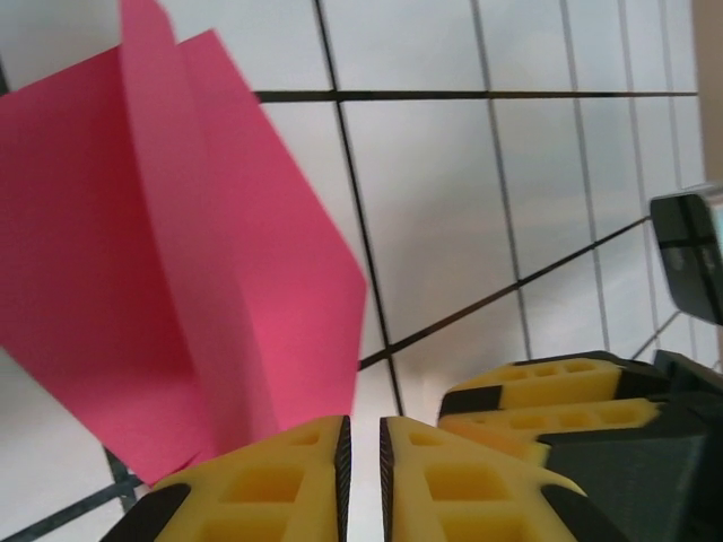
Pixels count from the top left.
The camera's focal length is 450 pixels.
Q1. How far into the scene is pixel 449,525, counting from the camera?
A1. Approximately 2.2 in.

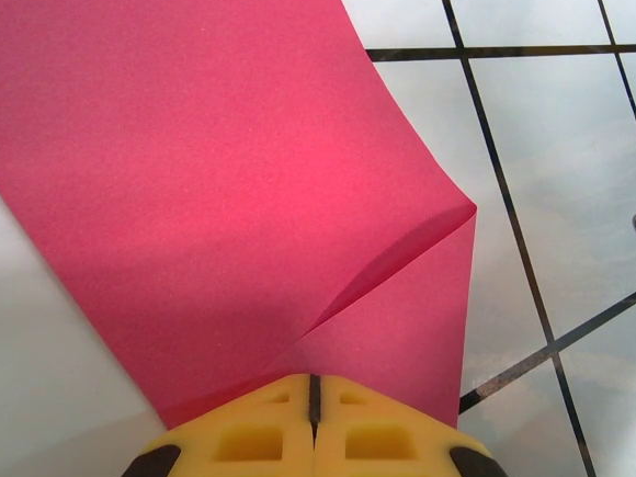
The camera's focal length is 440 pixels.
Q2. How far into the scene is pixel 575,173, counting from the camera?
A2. Approximately 6.4 in.

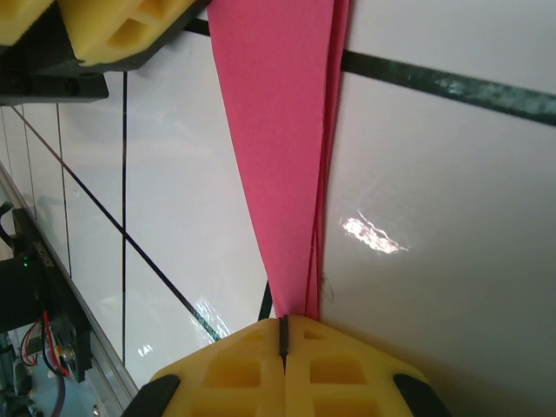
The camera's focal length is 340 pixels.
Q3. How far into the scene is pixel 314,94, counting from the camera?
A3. Approximately 2.9 in.

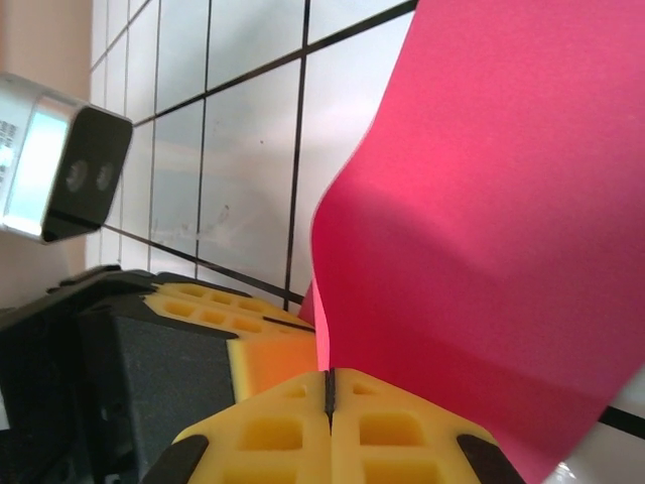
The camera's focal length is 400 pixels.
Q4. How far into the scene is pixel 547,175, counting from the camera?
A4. Approximately 3.5 in.

